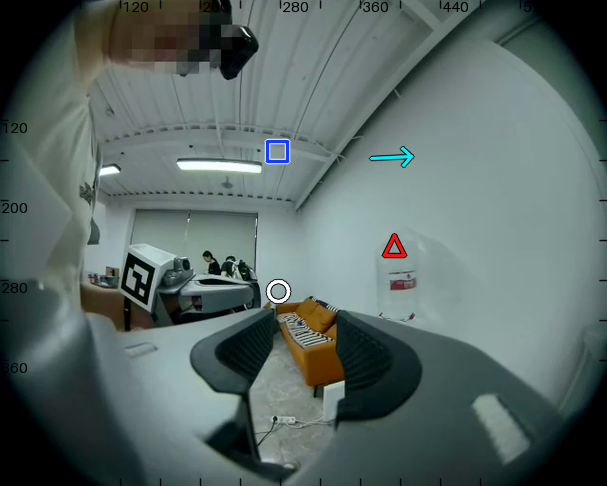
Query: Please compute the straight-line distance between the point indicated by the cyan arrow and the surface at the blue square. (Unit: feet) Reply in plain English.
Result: Around 4.9 feet, point to point.
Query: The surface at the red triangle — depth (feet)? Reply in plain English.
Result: I'd estimate 2.5 feet.
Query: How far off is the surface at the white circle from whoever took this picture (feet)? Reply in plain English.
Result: About 9.8 feet.
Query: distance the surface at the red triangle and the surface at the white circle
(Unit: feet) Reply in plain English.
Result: roughly 9.0 feet
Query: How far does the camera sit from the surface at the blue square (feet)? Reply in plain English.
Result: About 5.4 feet.
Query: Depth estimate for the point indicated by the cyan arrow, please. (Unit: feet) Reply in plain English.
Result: It's 2.9 feet away.
